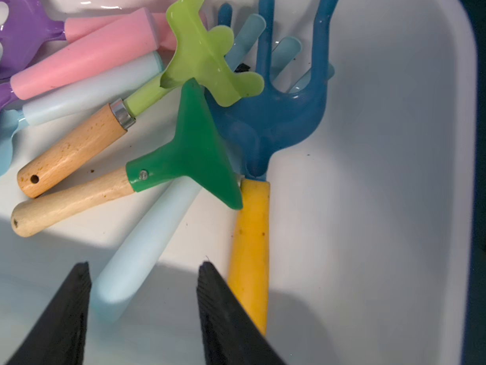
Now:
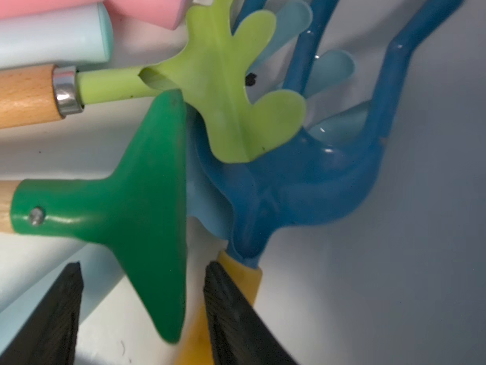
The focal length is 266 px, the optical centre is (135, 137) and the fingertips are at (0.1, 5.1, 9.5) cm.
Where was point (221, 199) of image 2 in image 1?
[234, 150]
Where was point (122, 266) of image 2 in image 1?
[197, 182]
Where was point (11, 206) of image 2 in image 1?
[127, 176]
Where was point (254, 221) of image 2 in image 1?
[258, 153]
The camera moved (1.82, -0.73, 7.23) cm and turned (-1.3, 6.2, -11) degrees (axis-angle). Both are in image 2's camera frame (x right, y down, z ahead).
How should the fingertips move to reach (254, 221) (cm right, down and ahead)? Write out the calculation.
Match in image 1: (258, 153)
Lens distortion: small, but non-square pixels can throw off triangulation
Depth ≈ 10.7 cm
Right of the camera ≈ 4.8 cm
Down from the camera ≈ 3.2 cm
From the fingertips = (right, down, depth) - fingertips = (4.8, 3.2, 10.7) - (0.1, 5.1, 9.5) = (4.7, -1.9, 1.2) cm
Is that point where the fingertips would close? no
